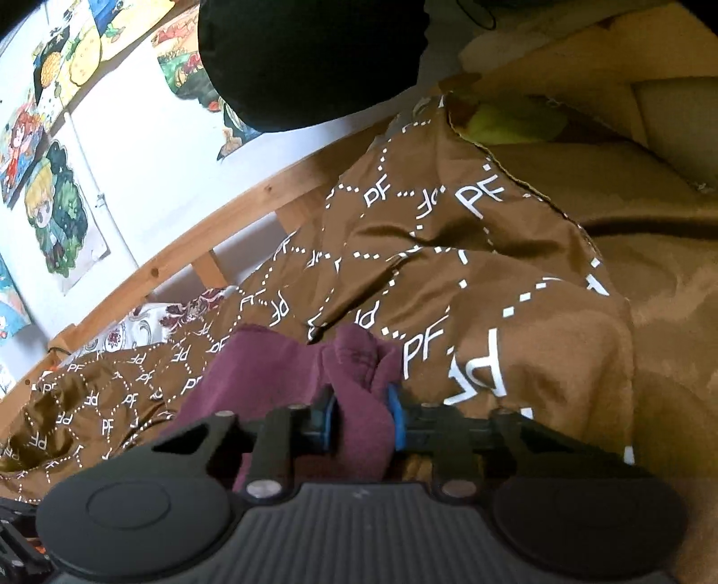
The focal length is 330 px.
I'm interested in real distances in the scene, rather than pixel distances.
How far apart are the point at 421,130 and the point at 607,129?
162 mm

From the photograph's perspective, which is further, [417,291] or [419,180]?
[419,180]

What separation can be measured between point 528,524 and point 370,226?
249mm

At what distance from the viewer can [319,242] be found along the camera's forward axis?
34.1cm

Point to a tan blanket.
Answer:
[651,292]

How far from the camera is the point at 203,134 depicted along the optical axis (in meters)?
0.505

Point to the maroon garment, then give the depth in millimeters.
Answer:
[359, 360], 161 millimeters

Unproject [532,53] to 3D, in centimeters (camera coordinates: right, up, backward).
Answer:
(17.3, 26.5, -22.8)

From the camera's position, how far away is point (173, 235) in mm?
581

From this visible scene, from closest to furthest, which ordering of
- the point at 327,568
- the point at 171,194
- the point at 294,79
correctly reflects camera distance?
the point at 327,568 → the point at 294,79 → the point at 171,194

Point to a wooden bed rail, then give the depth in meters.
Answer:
(189,252), 0.533 meters

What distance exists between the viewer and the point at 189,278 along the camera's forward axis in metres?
0.572

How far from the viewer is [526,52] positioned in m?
0.247

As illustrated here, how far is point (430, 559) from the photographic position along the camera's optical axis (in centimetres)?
3.8

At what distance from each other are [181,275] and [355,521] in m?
0.635

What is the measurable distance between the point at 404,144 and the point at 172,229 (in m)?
0.522

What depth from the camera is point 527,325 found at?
0.305 ft

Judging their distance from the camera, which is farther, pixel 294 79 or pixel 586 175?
pixel 294 79

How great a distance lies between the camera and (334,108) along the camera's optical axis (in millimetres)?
275

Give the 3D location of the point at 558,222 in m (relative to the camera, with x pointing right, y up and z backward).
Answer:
(0.102, 0.047, -0.148)
